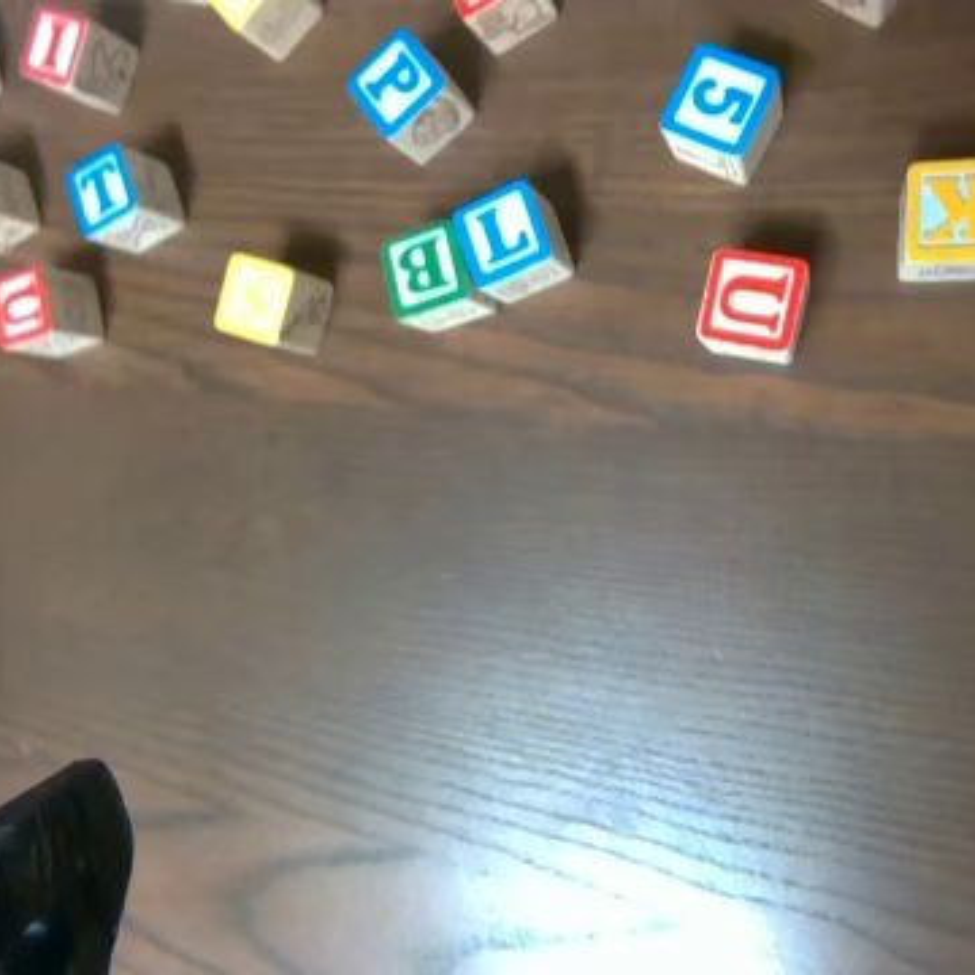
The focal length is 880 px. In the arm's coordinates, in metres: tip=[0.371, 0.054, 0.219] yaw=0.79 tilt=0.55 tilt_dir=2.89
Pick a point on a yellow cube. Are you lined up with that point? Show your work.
Yellow cube: pixel (962, 190)
Going straight down, the gripper lands at: (734, 604)
Gap right in the image ≈ 0.071 m
Gap up in the image ≈ 0.128 m
Image right, in the arm's axes = (cos(yaw), sin(yaw)) = (cos(0.79), sin(0.79)) = (0.704, 0.710)
Image up, in the arm's axes = (-sin(yaw), cos(yaw)) = (-0.710, 0.704)
Move = gap right × image right + gap up × image up = 0.071 × (0.704, 0.710) + 0.128 × (-0.710, 0.704) = (-0.041, 0.141) m
Goal = tip + move = (0.371, 0.054) + (-0.041, 0.141) = (0.330, 0.195) m
Length of the move = √((-0.041)² + 0.141²) = 0.147 m
Lined up (within 0.02 m)? 0.147 ≥ 0.02, so no
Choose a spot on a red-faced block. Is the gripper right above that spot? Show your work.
Red-faced block: pixel (756, 283)
Going straight down, the gripper lands at: (734, 604)
Gap right in the image ≈ 0.011 m
Gap up in the image ≈ 0.105 m
Image right, in the arm's axes = (cos(yaw), sin(yaw)) = (cos(0.79), sin(0.79)) = (0.704, 0.710)
Image up, in the arm's axes = (-sin(yaw), cos(yaw)) = (-0.710, 0.704)
Move = gap right × image right + gap up × image up = 0.011 × (0.704, 0.710) + 0.105 × (-0.710, 0.704) = (-0.067, 0.082) m
Goal = tip + move = (0.371, 0.054) + (-0.067, 0.082) = (0.304, 0.136) m
Length of the move = √((-0.067)² + 0.082²) = 0.106 m
Lined up (within 0.02 m)? 0.106 ≥ 0.02, so no
